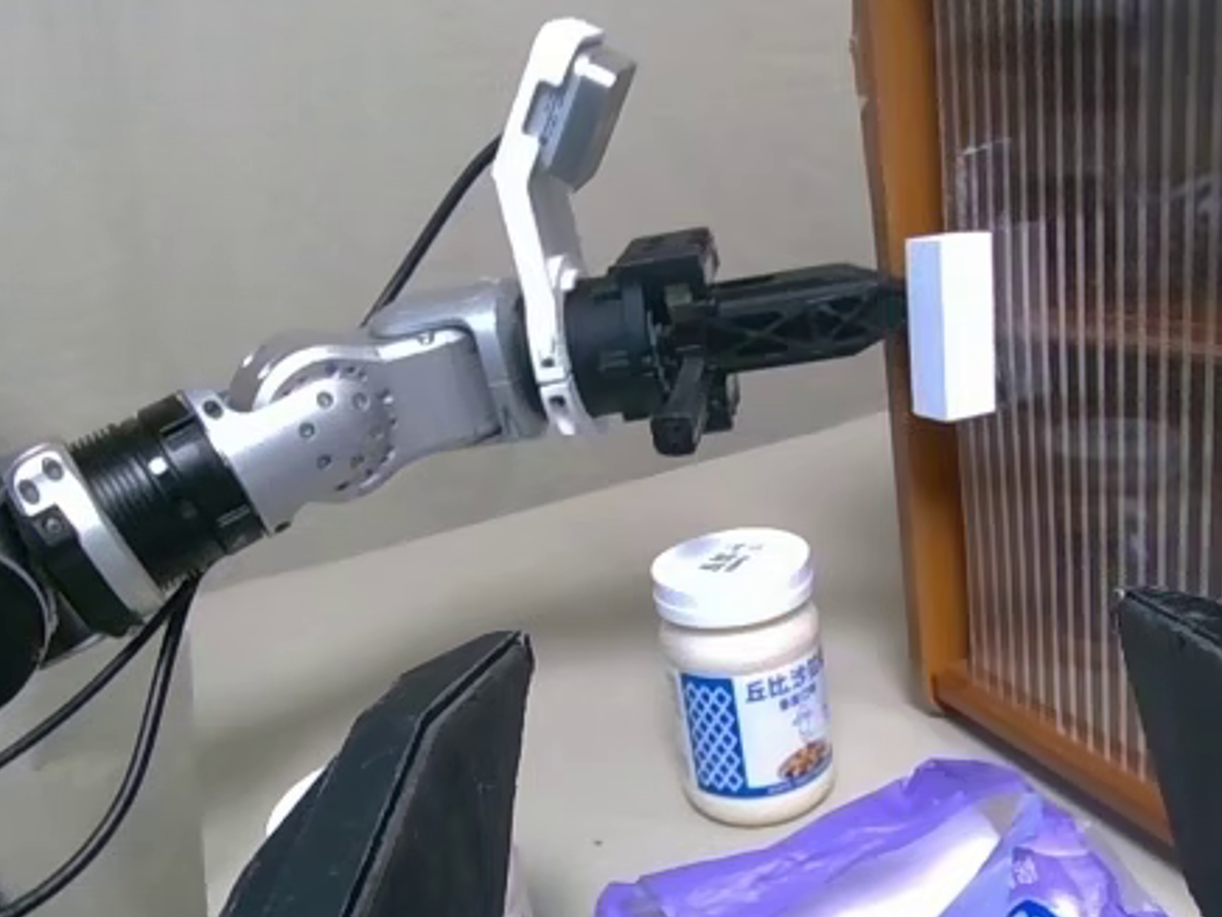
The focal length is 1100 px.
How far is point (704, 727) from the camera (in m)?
0.372
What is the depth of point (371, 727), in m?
0.086
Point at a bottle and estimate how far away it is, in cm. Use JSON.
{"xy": [732, 590], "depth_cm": 35.9}
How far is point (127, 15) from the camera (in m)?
0.707
